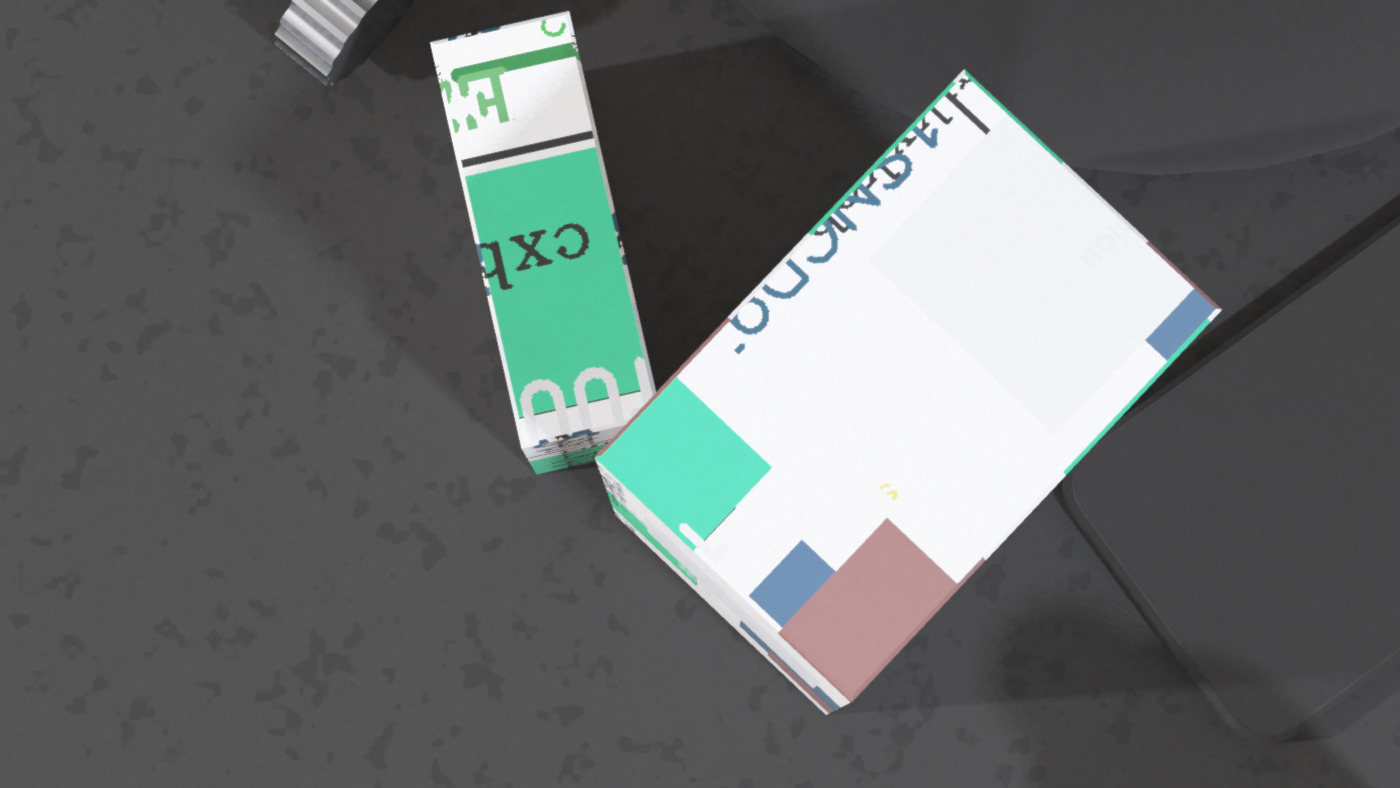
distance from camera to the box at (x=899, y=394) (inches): 28.1
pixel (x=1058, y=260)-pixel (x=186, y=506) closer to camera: pixel (x=1058, y=260)
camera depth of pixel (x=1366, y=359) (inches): 34.3
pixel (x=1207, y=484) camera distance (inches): 34.2
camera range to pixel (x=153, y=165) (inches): 34.8
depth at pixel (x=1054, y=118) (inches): 34.1
